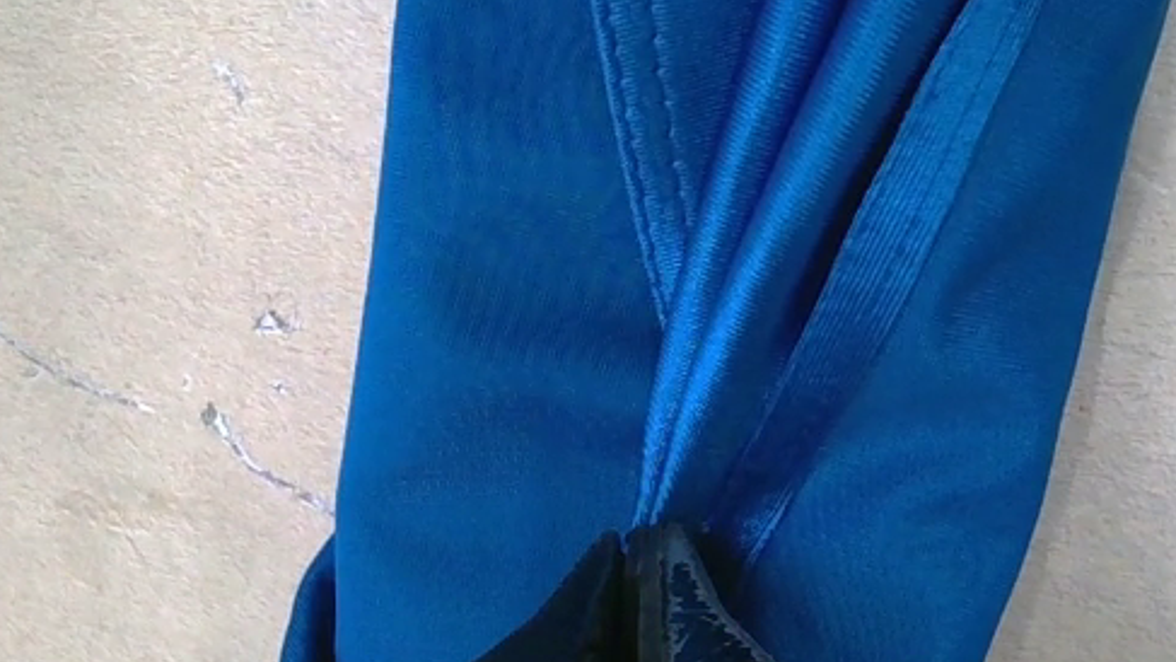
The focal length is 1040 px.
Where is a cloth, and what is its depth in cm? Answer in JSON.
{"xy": [786, 1], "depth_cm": 12.6}
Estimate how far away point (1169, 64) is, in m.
0.133
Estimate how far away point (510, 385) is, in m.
0.145
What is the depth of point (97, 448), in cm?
17.3
